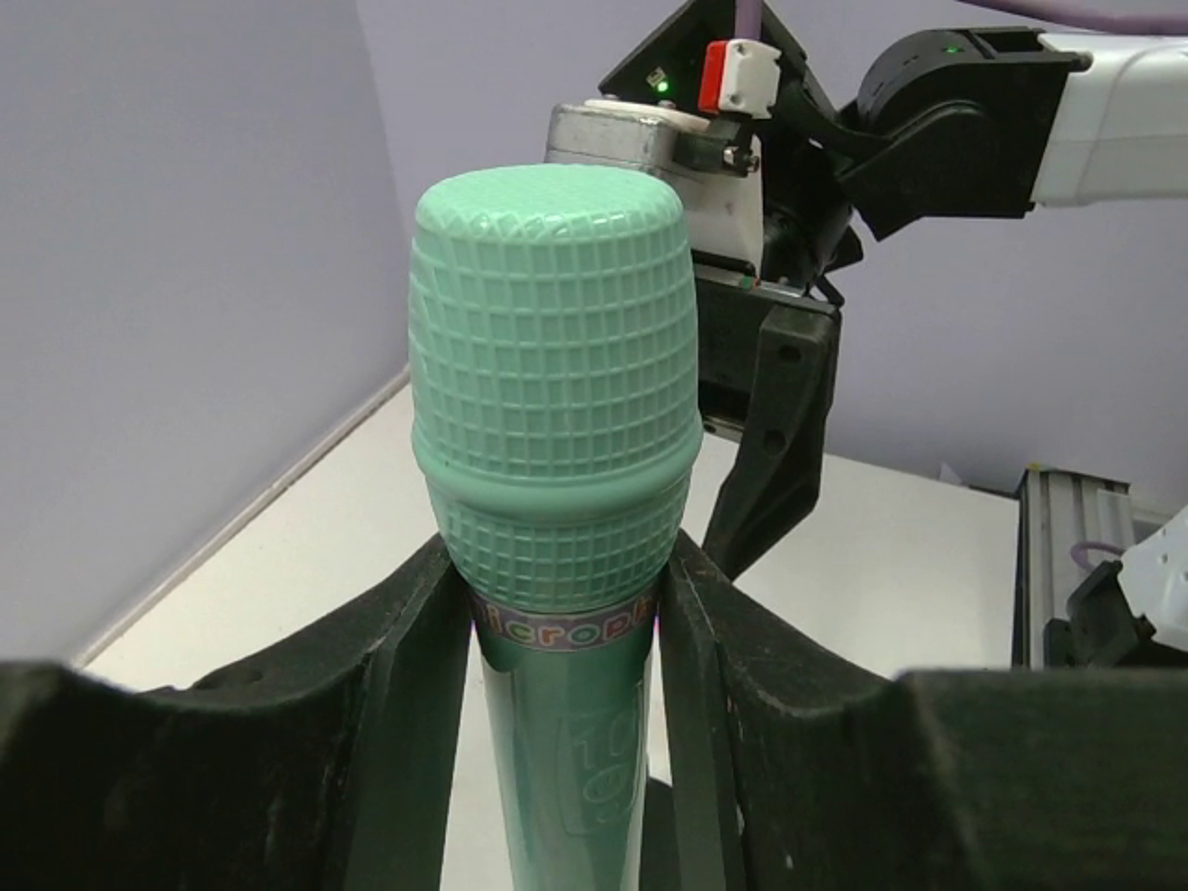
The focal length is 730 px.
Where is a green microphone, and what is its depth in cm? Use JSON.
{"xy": [554, 305], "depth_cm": 9.1}
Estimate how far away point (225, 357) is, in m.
0.695
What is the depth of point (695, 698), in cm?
8.0
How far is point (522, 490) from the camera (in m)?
0.102
